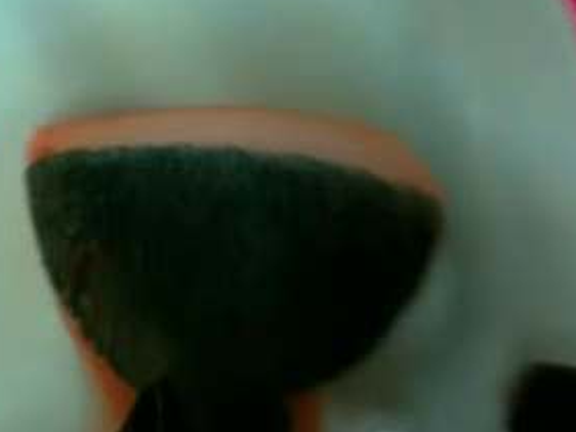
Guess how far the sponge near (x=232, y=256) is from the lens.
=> 88 mm
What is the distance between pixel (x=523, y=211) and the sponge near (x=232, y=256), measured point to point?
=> 76 mm
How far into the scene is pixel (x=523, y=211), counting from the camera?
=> 141 mm
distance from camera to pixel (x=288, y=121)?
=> 110 mm
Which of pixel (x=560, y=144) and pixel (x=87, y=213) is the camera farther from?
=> pixel (x=560, y=144)
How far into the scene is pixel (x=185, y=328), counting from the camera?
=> 87 mm
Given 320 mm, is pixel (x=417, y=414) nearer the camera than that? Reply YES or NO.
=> YES
